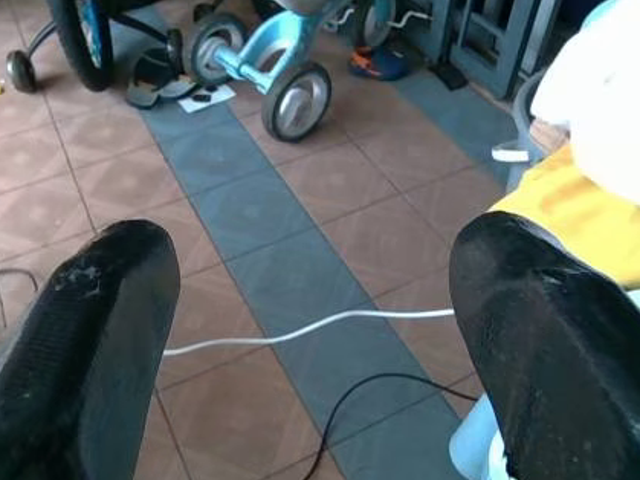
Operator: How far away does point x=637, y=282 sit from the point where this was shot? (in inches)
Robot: 10.6 in.
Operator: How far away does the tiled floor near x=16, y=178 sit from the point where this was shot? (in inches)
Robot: 46.2 in.
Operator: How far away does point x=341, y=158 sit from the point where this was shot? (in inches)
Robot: 48.0 in.
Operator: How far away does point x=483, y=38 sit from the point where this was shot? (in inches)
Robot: 53.1 in.
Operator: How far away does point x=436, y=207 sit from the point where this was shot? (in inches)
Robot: 45.1 in.
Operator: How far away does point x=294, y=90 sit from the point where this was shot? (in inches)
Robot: 46.3 in.
